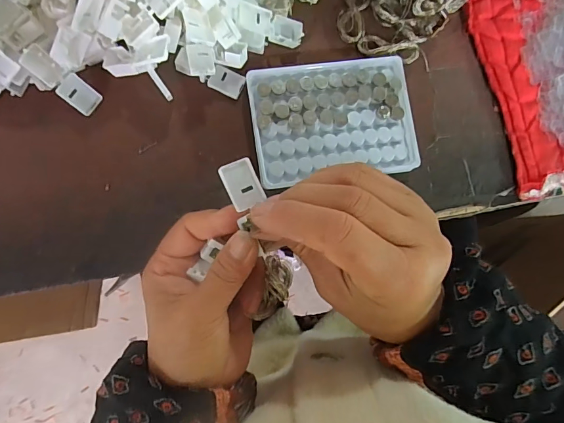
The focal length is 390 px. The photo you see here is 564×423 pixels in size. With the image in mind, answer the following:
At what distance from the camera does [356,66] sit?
0.32m

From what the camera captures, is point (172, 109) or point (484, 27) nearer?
point (172, 109)

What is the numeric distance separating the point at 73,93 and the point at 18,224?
107 mm

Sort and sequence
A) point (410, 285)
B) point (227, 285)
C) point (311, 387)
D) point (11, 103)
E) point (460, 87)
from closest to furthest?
point (410, 285), point (227, 285), point (311, 387), point (11, 103), point (460, 87)

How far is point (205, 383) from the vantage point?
0.23 m

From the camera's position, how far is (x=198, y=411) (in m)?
0.23

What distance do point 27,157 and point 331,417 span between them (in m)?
0.28

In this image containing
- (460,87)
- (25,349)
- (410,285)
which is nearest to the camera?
(410,285)

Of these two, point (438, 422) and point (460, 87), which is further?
point (460, 87)

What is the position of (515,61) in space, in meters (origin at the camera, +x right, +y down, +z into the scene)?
(0.211, -0.135, 0.349)

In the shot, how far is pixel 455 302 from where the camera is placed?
0.731ft

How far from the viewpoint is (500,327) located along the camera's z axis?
0.738 ft

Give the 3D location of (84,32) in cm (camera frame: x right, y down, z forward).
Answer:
(-13.8, -12.5, 27.2)

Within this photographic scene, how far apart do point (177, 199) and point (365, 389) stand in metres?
0.19

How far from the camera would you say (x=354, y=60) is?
32.7cm

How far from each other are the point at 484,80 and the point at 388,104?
4.16 inches

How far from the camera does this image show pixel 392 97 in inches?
12.52

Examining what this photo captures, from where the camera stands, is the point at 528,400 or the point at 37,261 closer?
the point at 528,400

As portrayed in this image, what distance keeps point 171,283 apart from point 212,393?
0.226ft

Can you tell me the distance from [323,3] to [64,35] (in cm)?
20.4

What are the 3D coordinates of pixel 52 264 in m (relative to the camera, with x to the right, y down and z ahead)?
(-0.173, 0.040, 0.294)

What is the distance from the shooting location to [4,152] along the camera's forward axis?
0.973 ft

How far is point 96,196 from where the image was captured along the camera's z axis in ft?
0.99
